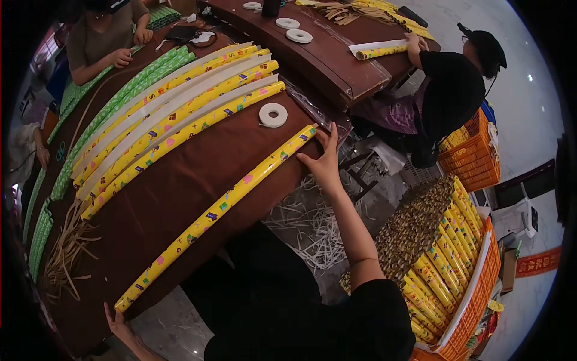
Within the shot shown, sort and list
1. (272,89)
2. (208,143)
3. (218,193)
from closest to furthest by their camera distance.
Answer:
1. (218,193)
2. (208,143)
3. (272,89)

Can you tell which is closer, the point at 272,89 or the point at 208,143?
the point at 208,143

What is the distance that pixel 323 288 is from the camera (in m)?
1.057

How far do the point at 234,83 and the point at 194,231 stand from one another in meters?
0.350

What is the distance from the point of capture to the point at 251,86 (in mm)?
425

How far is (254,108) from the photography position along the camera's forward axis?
0.441m

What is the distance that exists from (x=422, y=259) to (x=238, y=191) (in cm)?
56.5

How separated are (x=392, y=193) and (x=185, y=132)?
4.924 feet

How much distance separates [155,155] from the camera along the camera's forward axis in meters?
0.349

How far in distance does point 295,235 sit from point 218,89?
96.7 cm

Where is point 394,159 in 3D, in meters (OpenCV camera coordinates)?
(0.533, -0.107, 0.813)

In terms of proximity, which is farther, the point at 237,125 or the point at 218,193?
the point at 237,125

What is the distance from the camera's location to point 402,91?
1.810m

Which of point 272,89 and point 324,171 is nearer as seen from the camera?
point 324,171

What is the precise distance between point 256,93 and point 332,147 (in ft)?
0.772

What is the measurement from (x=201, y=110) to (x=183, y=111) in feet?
0.146

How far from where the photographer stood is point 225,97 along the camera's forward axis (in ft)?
1.306

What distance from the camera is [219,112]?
39.8 centimetres

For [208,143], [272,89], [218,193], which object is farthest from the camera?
[272,89]

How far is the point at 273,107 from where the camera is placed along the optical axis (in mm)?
446

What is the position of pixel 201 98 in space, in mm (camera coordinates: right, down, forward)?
(-206, -196, 373)

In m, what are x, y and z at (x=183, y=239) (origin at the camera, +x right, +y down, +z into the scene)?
(-0.209, 0.115, 0.312)

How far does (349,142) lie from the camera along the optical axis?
55.43 inches
